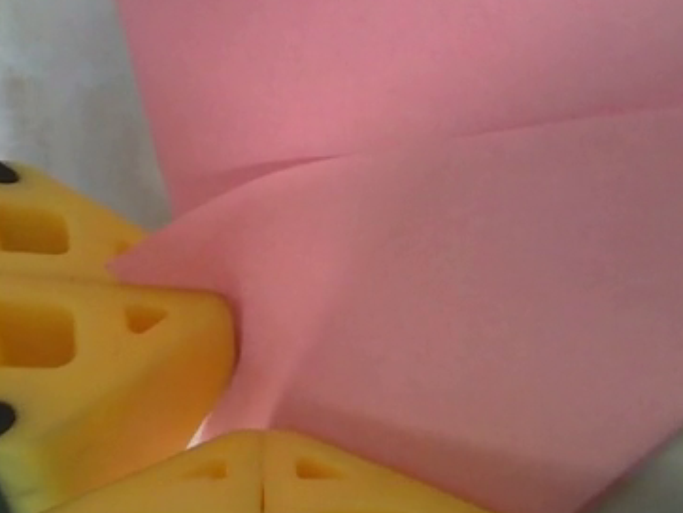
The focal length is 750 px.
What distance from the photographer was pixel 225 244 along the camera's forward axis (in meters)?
0.092

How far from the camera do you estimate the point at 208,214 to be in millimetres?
92

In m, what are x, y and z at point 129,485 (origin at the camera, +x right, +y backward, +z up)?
(-0.022, -0.075, -0.023)

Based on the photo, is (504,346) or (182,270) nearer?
(504,346)

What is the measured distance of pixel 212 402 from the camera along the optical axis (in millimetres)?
99

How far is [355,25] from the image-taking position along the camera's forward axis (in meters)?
0.078

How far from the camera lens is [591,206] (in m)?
0.063

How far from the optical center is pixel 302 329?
0.089 meters

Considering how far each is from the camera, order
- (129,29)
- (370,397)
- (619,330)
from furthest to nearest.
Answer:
(129,29), (370,397), (619,330)

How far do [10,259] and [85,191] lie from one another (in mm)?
50

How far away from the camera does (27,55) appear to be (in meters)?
0.142

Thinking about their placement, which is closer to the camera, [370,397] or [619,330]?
[619,330]

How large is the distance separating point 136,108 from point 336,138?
0.047m

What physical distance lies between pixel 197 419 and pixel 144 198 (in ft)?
0.131

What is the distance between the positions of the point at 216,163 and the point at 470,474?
50 mm

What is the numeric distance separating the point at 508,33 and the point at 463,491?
45 millimetres

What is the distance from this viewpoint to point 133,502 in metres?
0.072

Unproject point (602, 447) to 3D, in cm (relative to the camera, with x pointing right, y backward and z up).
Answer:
(2.2, -6.8, -1.6)

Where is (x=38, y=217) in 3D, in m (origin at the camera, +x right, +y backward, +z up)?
(-0.040, -0.095, 0.005)

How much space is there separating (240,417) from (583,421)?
0.048m

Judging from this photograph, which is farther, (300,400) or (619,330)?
(300,400)

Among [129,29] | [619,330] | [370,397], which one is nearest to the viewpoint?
[619,330]

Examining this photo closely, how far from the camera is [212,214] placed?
0.301 ft
